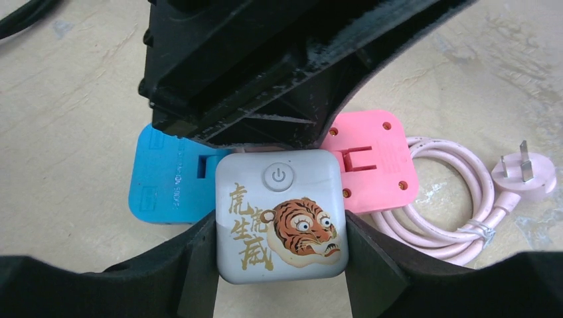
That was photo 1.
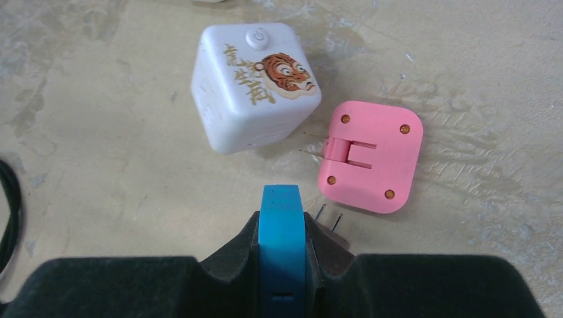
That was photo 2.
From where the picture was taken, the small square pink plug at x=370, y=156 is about 17.5 cm away.
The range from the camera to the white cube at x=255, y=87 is 14.5 cm.
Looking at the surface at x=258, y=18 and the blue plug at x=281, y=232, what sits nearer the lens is the blue plug at x=281, y=232.
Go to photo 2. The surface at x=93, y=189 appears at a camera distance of 27.2 cm.
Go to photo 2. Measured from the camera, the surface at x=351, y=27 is 19.7 cm away.
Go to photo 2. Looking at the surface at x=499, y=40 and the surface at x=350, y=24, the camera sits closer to the surface at x=499, y=40.
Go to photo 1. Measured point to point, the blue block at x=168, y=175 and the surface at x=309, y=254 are 9.6 cm apart.
